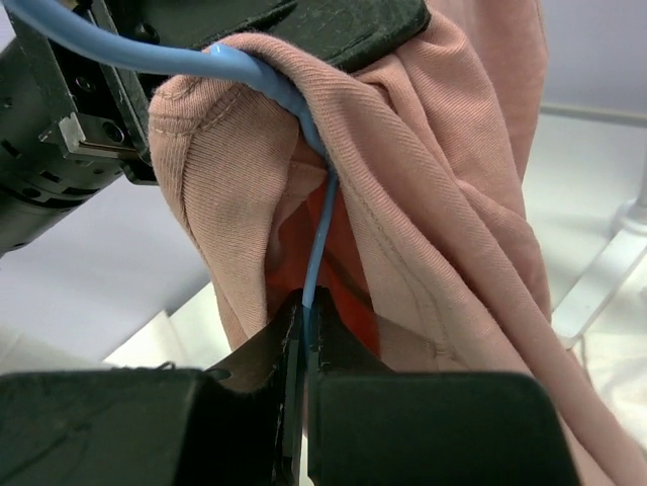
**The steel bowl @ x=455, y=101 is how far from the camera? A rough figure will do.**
The camera can't see the steel bowl from here.

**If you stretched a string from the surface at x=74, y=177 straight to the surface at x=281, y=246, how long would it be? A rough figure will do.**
9 centimeters

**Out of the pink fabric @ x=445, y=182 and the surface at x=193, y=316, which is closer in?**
the pink fabric @ x=445, y=182

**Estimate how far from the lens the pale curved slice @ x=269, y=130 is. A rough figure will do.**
I'd need a view that shows the pale curved slice, and this one doesn't.

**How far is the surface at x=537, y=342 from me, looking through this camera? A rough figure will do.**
14 centimeters

